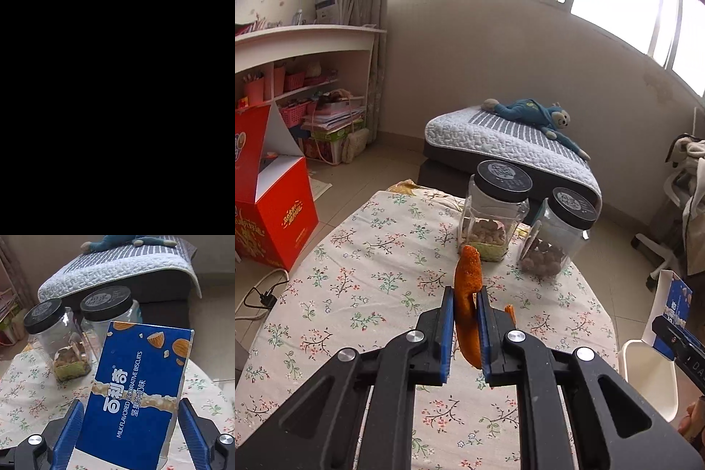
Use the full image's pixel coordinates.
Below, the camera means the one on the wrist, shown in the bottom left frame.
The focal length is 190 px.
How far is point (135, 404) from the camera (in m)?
0.11
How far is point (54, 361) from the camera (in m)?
0.38
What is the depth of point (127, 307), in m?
0.30
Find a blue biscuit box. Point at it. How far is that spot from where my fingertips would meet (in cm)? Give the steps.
Where the fingertips would meet: at (133, 408), depth ≈ 12.9 cm
Blue biscuit box: at (141, 395), depth ≈ 11.0 cm
Ahead = object depth − fingertip depth = 11.0 − 12.9 = -1.9 cm
Right of the fingertips ≈ 0.4 cm
Down from the fingertips ≈ -1.4 cm
Total distance = √(ahead² + right² + down²) = √((-1.9)² + 0.4² + (-1.4)²) = 2.4 cm
